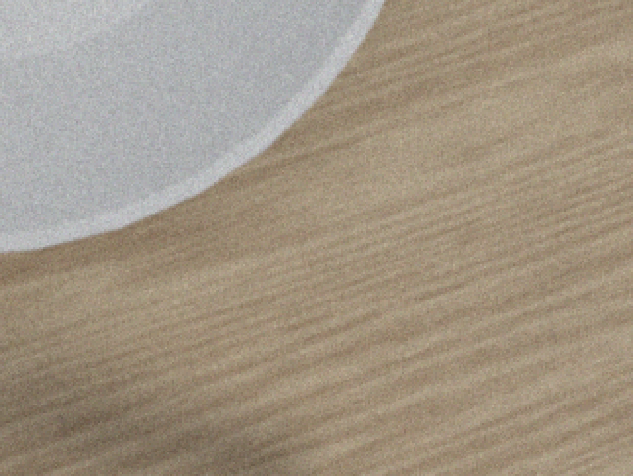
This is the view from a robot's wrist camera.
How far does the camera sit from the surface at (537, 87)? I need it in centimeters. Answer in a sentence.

The z-distance from the camera to the surface at (537, 87) is 19.5 centimeters.

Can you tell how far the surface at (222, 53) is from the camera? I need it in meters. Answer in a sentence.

The camera is separated from the surface at (222, 53) by 0.171 meters.

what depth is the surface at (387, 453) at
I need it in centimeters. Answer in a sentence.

Relative to the camera, the surface at (387, 453) sits at a depth of 19.1 centimeters.

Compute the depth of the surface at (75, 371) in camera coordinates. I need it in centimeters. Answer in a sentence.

From where the picture was taken, the surface at (75, 371) is about 18.2 centimeters away.

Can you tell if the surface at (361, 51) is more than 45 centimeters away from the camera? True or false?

False

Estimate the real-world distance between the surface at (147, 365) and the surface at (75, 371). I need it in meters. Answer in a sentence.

Going straight from the surface at (147, 365) to the surface at (75, 371) covers 0.014 meters.

